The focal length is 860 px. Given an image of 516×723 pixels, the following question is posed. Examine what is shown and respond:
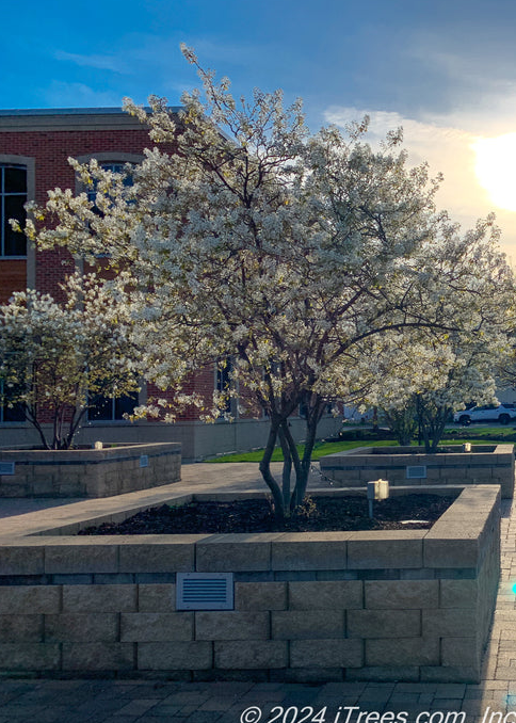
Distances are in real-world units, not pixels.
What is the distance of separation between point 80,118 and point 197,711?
74.2ft

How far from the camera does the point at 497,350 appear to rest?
14616 mm

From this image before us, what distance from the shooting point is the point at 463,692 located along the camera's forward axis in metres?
5.25

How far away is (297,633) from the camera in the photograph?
18.4 ft

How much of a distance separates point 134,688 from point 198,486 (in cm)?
1117

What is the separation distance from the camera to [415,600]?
558cm

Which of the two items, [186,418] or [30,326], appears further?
[186,418]

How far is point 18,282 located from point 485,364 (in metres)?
14.1

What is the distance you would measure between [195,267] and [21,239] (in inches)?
777

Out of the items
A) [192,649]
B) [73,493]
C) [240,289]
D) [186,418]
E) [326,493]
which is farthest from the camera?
[186,418]

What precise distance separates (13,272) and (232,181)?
1884cm

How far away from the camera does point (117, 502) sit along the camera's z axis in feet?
44.1

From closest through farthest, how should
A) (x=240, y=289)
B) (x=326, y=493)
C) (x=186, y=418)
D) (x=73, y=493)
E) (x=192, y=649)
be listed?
(x=192, y=649), (x=240, y=289), (x=326, y=493), (x=73, y=493), (x=186, y=418)

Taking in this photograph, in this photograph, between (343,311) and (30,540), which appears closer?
(30,540)

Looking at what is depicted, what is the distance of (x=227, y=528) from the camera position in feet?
25.0

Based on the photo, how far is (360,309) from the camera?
805cm

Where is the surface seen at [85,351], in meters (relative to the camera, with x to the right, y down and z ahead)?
(-3.36, -0.20, 16.82)

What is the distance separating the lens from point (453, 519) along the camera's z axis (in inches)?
266

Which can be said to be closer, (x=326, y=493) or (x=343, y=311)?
(x=343, y=311)

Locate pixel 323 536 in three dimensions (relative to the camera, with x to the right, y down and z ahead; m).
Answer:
(0.45, 1.21, 5.93)

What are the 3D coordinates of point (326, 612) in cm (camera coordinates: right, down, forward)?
(45, 164, 562)

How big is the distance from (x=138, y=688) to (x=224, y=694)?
1.92 ft

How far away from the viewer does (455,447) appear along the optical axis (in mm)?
19480
